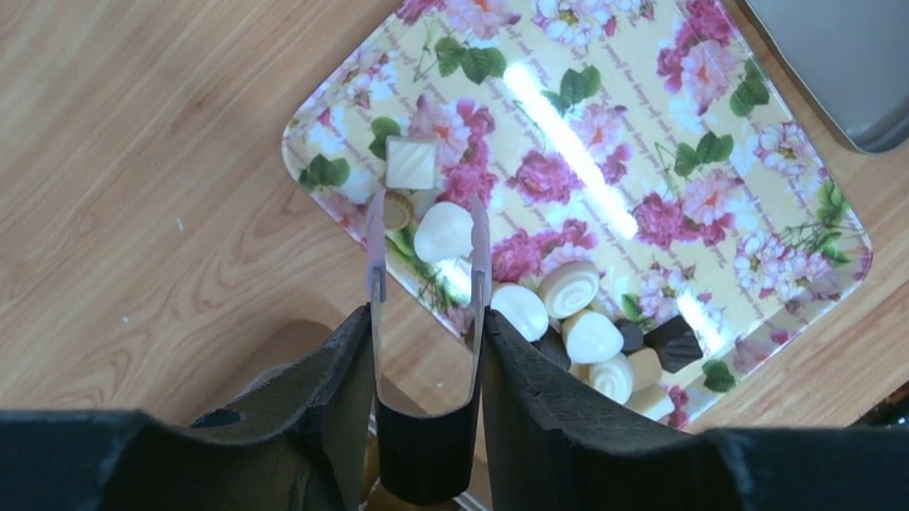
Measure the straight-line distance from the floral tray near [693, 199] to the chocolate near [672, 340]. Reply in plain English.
It's about 83 mm.

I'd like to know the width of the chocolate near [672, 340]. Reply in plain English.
Around 24 mm, I'd say.

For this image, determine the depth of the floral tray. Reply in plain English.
It's 296 mm away.

